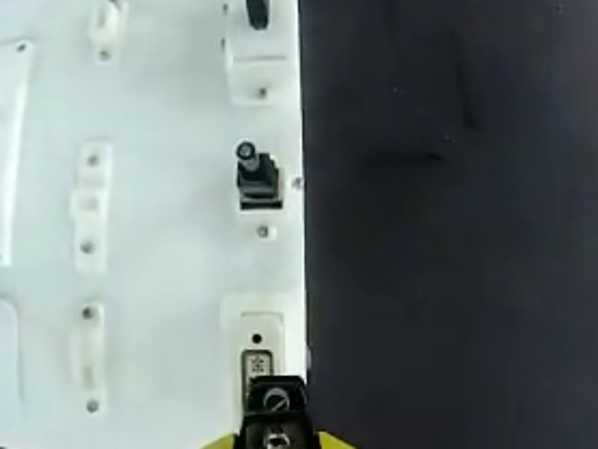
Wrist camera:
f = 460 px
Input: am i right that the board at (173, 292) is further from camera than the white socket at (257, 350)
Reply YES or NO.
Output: YES
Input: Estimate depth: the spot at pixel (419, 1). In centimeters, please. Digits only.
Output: 22.3
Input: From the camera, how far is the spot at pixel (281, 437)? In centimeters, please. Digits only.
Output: 9.6
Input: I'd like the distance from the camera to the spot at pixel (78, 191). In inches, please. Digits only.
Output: 7.5
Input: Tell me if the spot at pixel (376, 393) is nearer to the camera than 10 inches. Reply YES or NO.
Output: YES
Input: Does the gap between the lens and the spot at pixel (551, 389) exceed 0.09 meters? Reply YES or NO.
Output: YES
